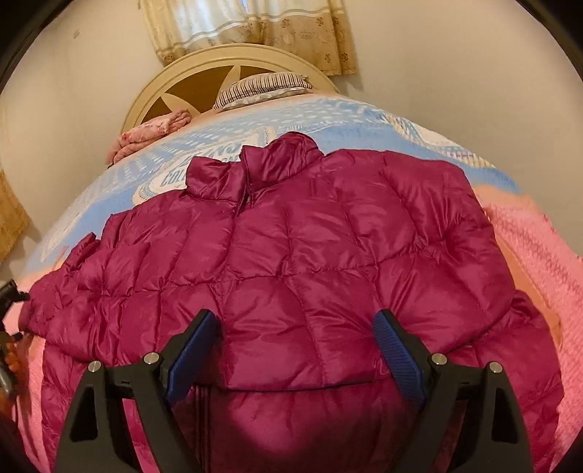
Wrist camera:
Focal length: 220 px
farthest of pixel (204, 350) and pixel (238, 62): pixel (238, 62)
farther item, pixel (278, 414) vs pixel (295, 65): pixel (295, 65)
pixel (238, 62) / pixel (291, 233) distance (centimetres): 166
